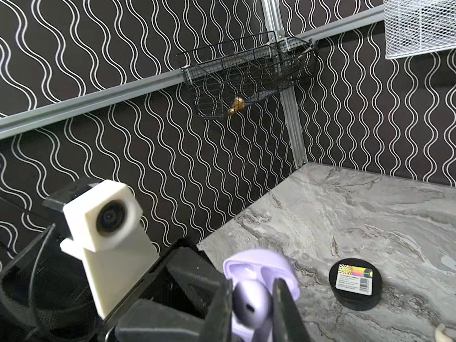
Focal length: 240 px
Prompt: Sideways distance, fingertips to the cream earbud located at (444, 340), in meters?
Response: Right 0.243m.

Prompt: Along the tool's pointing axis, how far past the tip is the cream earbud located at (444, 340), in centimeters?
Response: Approximately 11.5cm.

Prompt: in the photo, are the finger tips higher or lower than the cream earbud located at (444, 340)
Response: Higher.

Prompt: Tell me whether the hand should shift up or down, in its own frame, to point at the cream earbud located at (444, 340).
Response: Down.

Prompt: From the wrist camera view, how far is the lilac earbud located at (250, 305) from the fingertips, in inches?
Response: Approximately 0.4in.

